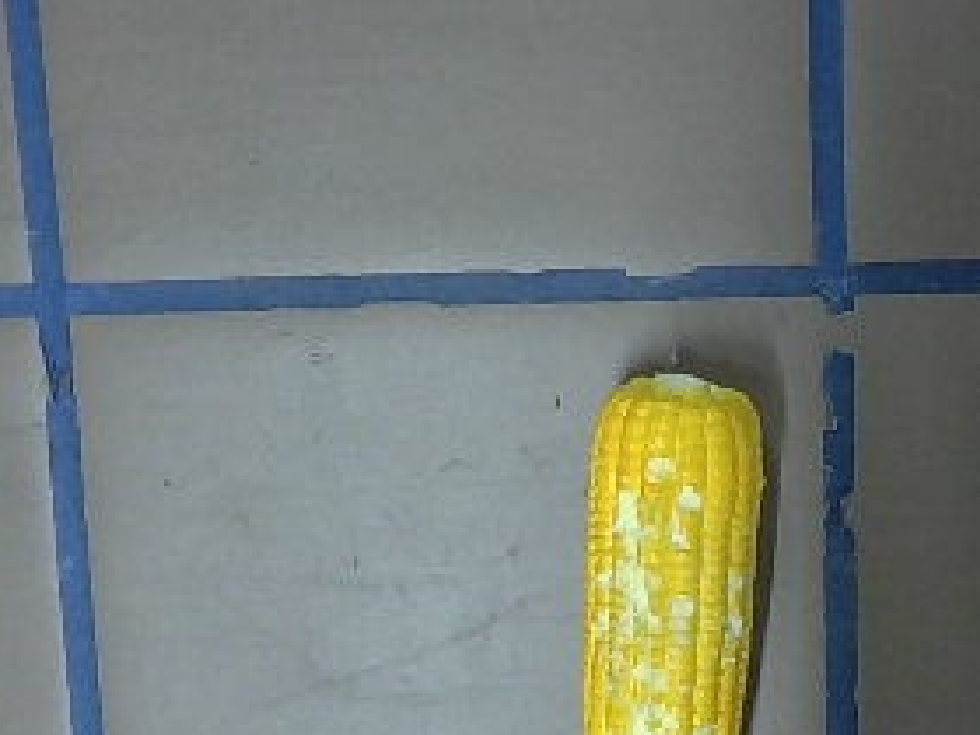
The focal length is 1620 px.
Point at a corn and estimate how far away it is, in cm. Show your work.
Position in the image: (680, 439)
Endpoints: (585, 666), (746, 677)
Size in pixels = sqrt((746 - 585)^2 + (677 - 666)^2) = 161 px
True size: about 4.6 cm
Depth = focal length * true size / size in pixels = 1620 * 4.6 / 161 = 46.3 cm
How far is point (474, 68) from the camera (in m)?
0.473
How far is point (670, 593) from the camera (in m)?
0.448
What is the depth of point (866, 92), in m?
0.473
